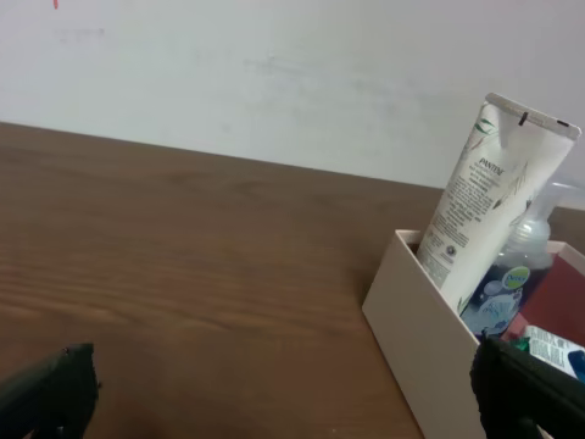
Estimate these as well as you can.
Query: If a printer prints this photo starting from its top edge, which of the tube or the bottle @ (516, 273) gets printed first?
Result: the tube
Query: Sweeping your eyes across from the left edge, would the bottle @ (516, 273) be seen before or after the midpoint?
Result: after
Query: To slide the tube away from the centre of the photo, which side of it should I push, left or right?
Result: left
